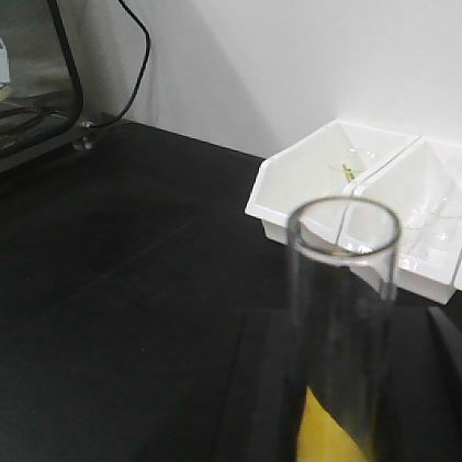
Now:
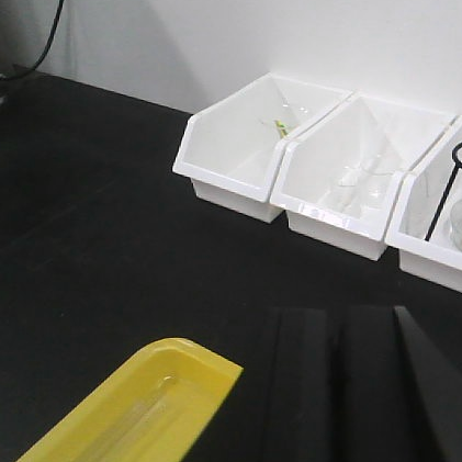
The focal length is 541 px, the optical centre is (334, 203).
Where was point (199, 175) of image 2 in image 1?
[270, 216]
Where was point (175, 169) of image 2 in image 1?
[247, 211]
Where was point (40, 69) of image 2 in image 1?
[125, 117]
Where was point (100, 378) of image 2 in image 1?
hidden
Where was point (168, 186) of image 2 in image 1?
[240, 227]
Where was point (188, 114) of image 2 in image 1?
[259, 159]
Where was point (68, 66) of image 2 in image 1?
[150, 113]
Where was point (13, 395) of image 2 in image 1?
[97, 426]
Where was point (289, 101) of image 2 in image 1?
[355, 145]
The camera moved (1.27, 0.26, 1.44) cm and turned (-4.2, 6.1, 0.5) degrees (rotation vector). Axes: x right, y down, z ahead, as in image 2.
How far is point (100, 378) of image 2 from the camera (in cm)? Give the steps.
Match in image 1: hidden, so can't triangulate
Estimated depth ≈ 53.1 cm
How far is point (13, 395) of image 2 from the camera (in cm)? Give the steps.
Match in image 1: (97, 426)
Lens distortion: small
Corrected for the turn = (97, 426) rotated by (4.2, -6.1, -0.5) degrees = (35, 394)
Parallax in x = 35 - 13 = 22 px
Pixels from centre = 35 - 334 = -299 px
Depth = (focal length × move right - pixels from centre × move ahead) / parallax = (541 × 1.27 - (-299) × 1.44) / 22 = (687.07 - (-430.56)) / 22 = 1117.63 / 22 = 50.8 cm
